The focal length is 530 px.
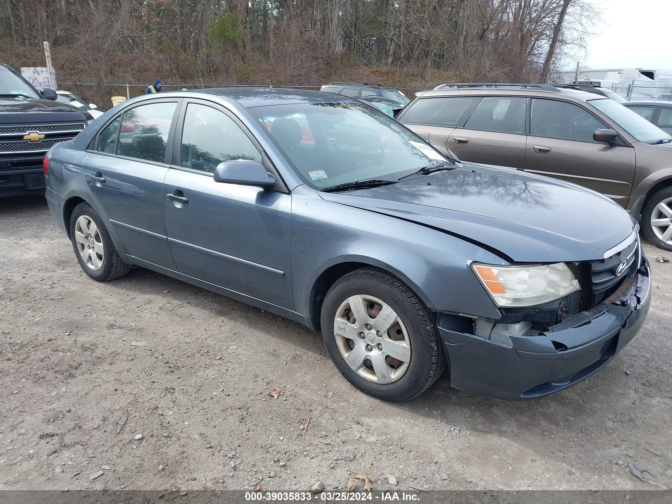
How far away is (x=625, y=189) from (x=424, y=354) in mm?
4538

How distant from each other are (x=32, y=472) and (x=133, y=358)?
110 centimetres

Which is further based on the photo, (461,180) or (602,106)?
(602,106)

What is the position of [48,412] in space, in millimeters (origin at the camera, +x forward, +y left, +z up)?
(2959, 1619, -901)

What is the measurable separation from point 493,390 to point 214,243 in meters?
2.06

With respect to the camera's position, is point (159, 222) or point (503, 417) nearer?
point (503, 417)

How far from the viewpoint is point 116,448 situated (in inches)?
105

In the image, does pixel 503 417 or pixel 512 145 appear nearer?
pixel 503 417

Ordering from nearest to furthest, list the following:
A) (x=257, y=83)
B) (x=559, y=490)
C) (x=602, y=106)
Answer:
(x=559, y=490)
(x=602, y=106)
(x=257, y=83)

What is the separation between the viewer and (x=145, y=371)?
339 centimetres

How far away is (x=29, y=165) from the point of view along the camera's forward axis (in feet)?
23.4

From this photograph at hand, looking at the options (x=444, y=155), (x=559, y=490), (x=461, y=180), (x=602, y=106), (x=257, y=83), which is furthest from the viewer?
(x=257, y=83)

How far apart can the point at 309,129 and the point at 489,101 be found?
4189mm

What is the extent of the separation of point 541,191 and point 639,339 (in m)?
1.35

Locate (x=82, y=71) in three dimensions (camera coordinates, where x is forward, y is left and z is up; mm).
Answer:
(25188, 12159, 8671)

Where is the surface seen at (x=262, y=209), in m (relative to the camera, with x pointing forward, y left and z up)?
(3.29, 0.46, 0.27)

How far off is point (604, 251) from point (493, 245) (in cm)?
65

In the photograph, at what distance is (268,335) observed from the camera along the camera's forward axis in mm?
3848

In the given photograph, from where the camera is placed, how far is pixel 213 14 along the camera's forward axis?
94.6 ft

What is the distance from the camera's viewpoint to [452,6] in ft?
101

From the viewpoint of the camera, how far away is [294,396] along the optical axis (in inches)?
122

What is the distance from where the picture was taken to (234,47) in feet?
93.7

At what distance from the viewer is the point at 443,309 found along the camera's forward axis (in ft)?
8.46
